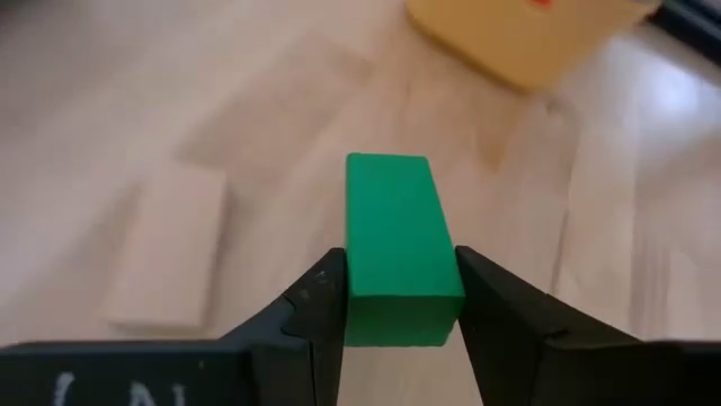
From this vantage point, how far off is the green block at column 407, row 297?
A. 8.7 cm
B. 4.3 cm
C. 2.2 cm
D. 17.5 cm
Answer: A. 8.7 cm
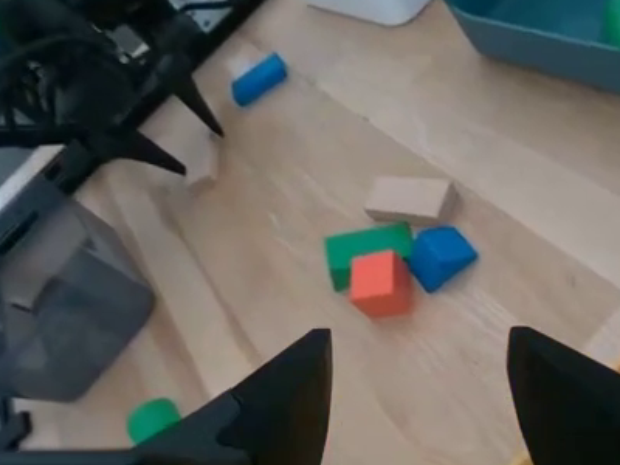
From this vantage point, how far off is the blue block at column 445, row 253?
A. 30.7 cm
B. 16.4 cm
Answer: A. 30.7 cm
